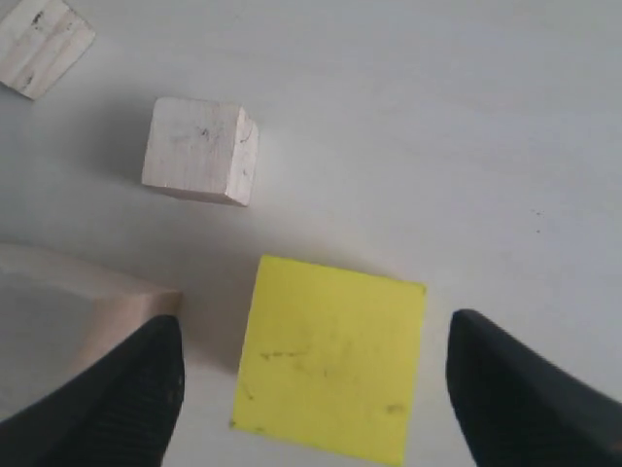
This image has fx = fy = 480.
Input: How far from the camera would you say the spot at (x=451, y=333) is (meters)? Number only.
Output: 0.116
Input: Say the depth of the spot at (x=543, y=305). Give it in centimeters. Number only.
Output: 21.6
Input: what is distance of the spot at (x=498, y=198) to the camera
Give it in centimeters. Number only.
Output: 22.6
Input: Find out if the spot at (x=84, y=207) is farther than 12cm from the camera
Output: yes
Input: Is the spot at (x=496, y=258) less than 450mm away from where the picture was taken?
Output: yes
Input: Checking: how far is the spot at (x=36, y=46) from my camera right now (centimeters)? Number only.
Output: 23.9
